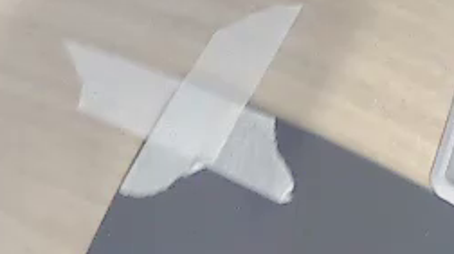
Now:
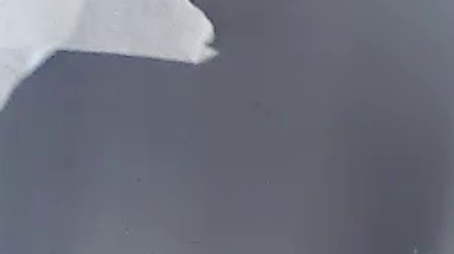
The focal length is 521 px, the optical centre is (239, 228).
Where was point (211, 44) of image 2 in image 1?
[290, 194]
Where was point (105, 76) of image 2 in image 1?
[231, 193]
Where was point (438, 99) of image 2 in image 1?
[394, 248]
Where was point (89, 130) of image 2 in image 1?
[217, 221]
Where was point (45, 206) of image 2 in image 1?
[185, 253]
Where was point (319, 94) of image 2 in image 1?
[335, 234]
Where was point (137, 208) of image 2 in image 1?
out of view
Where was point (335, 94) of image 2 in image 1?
[343, 236]
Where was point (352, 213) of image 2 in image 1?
out of view
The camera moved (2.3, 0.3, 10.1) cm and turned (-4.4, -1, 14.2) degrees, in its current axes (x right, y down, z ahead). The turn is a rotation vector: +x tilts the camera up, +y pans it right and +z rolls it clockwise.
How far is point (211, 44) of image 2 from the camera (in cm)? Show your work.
Same point in image 1: (290, 194)
Lens distortion: too large to triangulate
Estimated depth ≈ 9.7 cm
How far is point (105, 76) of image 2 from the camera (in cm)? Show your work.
Same point in image 1: (231, 193)
Lens distortion: too large to triangulate
Estimated depth ≈ 9.8 cm
